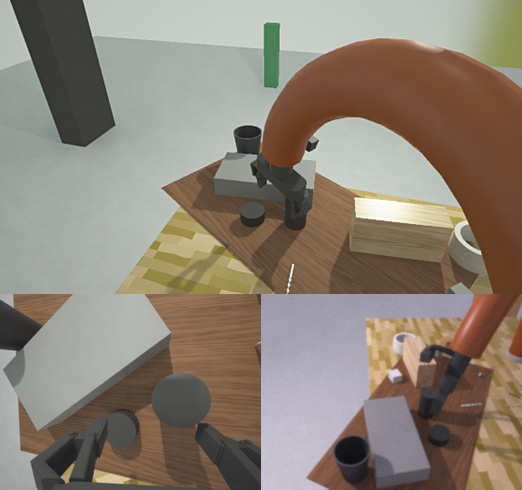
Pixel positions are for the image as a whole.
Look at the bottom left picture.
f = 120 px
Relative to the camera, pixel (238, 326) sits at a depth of 16.0 cm.
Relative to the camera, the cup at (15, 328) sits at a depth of 17.8 cm.
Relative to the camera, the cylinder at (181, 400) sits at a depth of 10.7 cm.
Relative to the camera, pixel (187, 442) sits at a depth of 18.8 cm.
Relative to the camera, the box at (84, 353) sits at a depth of 16.2 cm.
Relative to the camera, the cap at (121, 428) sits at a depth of 18.5 cm.
